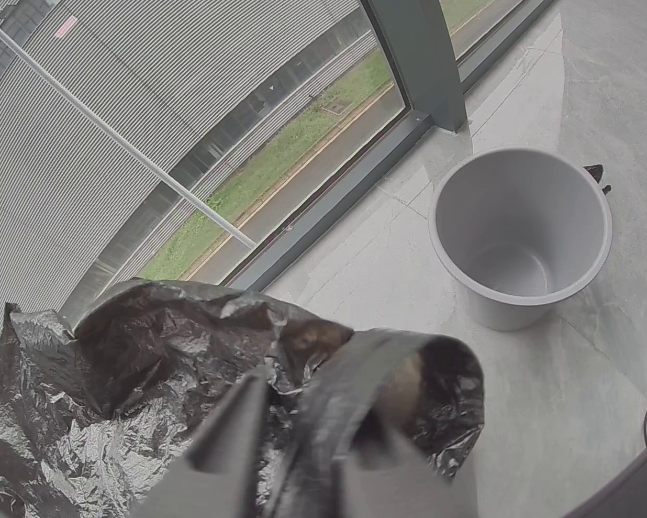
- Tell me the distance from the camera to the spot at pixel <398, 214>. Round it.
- ~26 inches
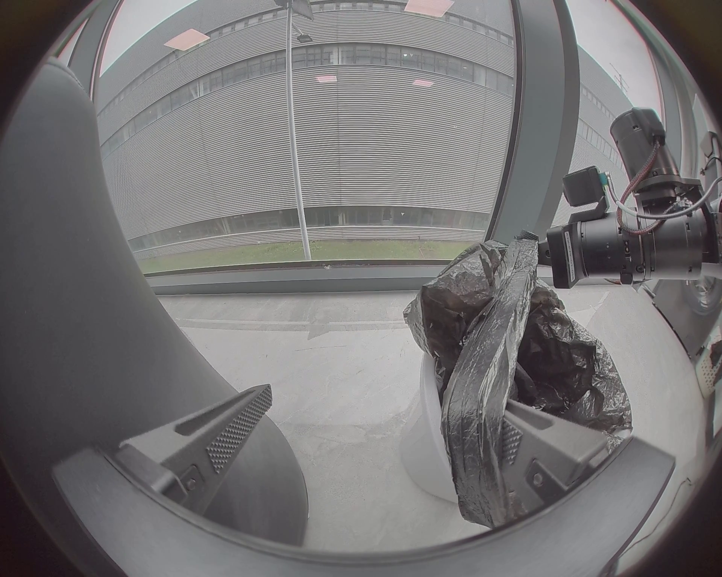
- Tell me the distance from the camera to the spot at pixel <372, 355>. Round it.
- ~16 inches
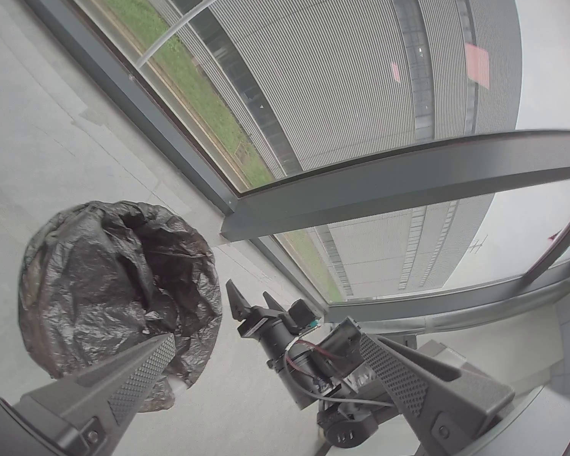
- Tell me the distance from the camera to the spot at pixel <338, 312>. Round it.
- ~68 inches
